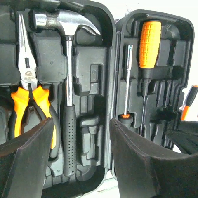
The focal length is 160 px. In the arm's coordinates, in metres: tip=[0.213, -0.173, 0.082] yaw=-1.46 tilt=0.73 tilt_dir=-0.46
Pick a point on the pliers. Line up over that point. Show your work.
Pliers: at (28, 75)
Going straight down, the gripper lands at: (60, 104)
Offset right in the image ~ -0.036 m
Offset up in the image ~ 0.039 m
Image right, in the arm's axes = (cos(yaw), sin(yaw)) = (cos(-1.46), sin(-1.46)) = (0.111, -0.994)
Image up, in the arm's axes = (-sin(yaw), cos(yaw)) = (0.994, 0.111)
Move = offset right * image right + offset up * image up = -0.036 * (0.111, -0.994) + 0.039 * (0.994, 0.111) = (0.035, 0.040) m
Goal = tip + move = (0.213, -0.173) + (0.035, 0.040) = (0.248, -0.133) m
Distance to move = sqrt(0.035**2 + 0.040**2) = 0.053 m
Already lined up (within 0.02 m)? 0.053 >= 0.02, so no
